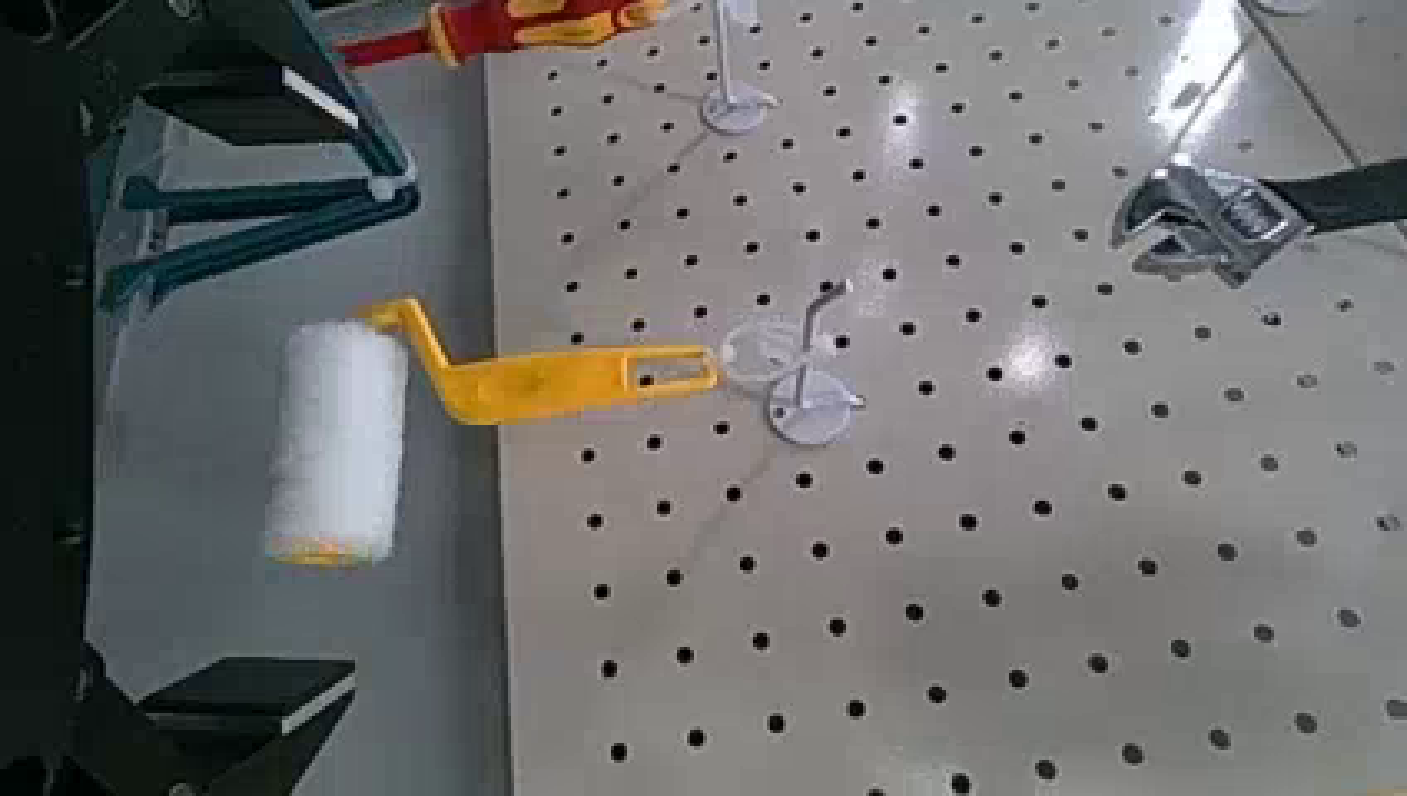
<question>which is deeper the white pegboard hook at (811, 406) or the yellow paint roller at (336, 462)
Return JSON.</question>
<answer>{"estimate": "white pegboard hook"}</answer>
